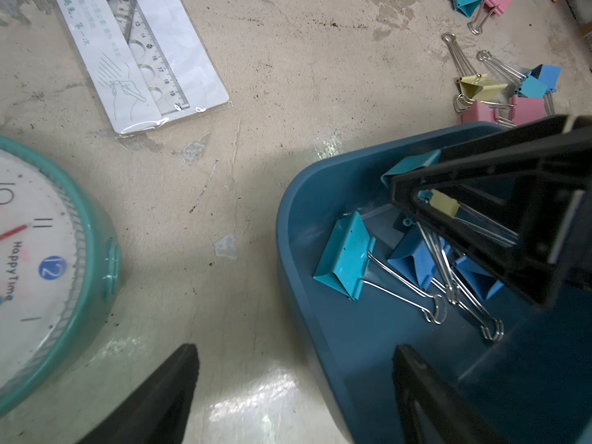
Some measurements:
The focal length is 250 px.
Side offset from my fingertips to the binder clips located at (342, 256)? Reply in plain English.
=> Probably 2.7 cm right.
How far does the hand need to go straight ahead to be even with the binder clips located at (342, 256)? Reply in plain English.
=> Close to 7.6 cm.
